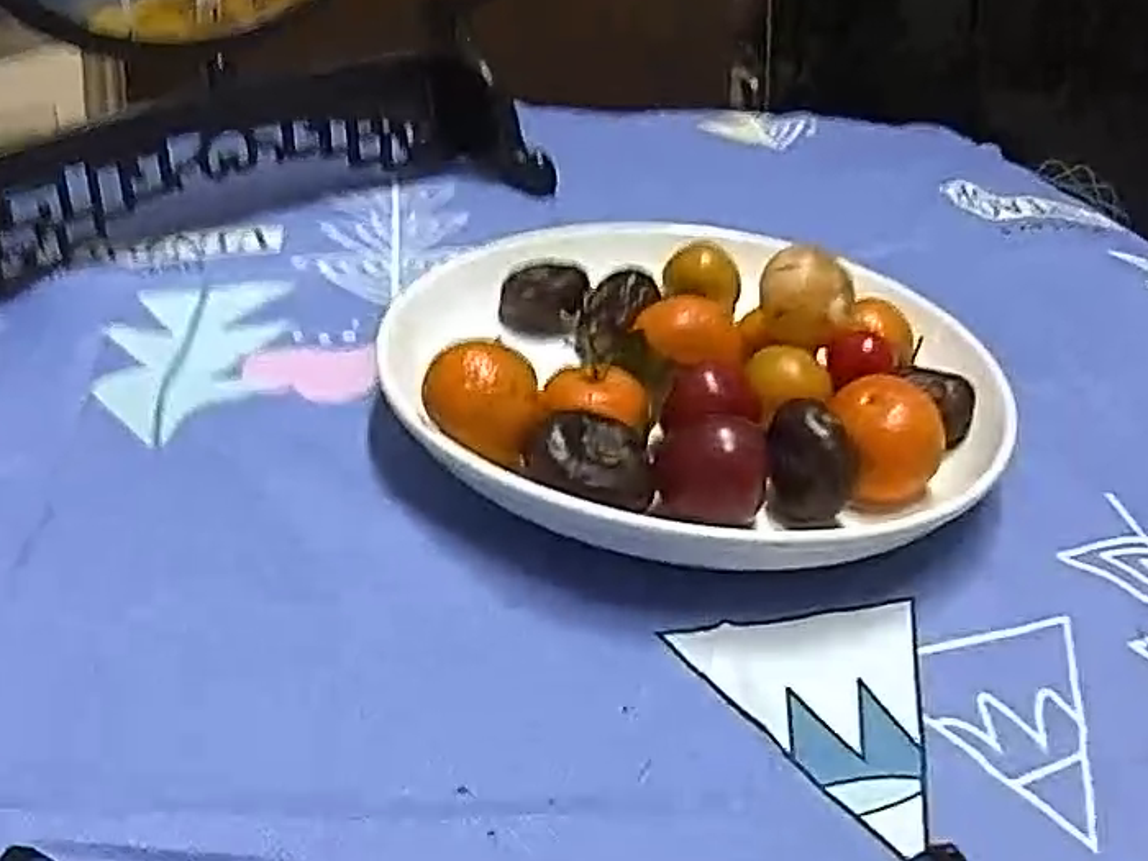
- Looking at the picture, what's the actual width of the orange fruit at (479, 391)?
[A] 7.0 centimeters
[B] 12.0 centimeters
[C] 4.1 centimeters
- C
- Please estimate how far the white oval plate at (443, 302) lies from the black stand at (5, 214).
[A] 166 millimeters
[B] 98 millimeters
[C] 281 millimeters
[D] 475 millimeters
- C
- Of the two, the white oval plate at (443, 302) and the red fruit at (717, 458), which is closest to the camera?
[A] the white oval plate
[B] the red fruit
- B
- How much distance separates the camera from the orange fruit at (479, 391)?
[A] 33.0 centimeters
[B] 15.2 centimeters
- A
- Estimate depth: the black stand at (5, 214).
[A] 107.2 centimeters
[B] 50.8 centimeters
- B
